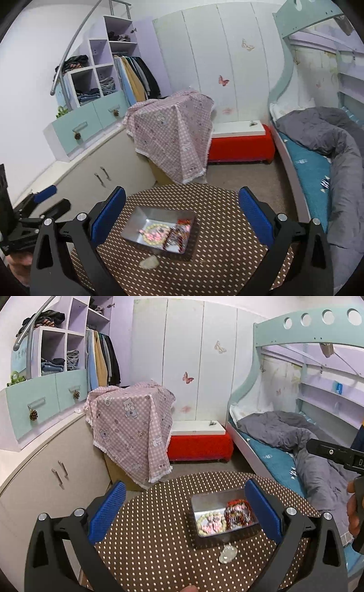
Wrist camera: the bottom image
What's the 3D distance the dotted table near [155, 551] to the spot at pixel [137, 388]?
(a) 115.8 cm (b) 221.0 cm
a
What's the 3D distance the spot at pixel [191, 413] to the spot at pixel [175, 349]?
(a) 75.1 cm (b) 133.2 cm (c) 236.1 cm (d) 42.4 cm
a
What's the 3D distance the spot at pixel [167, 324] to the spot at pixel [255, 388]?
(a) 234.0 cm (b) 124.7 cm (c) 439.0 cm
b
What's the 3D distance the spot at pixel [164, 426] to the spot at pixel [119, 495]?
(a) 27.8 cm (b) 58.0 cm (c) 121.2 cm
c
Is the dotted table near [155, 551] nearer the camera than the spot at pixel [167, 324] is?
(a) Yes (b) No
a
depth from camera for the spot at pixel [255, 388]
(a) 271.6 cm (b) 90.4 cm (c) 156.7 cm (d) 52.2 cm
c
